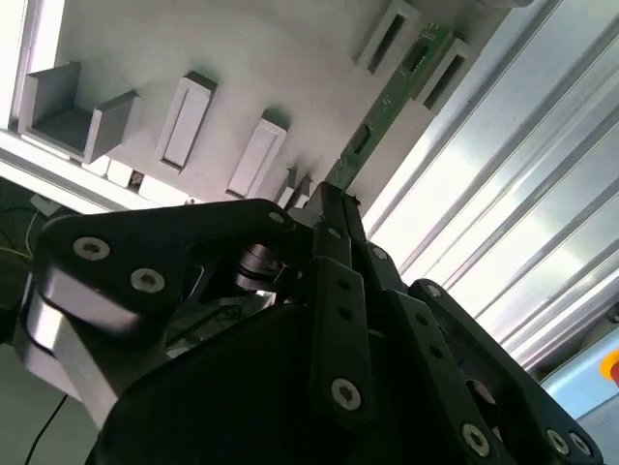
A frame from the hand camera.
Identify whichever of pixel [539, 21] and pixel [270, 287] lies farther from the camera.
Pixel [539, 21]
I need to know which is nearer the camera, pixel [489, 279] or the plate near [242, 58].
The plate near [242, 58]
How far is pixel [539, 21] from the plate near [242, 58]?
Roughly 162 mm
Give me the range from the camera to pixel [119, 257].
Roughly 76 mm
More than 140 mm between the camera and pixel [555, 160]?
Yes
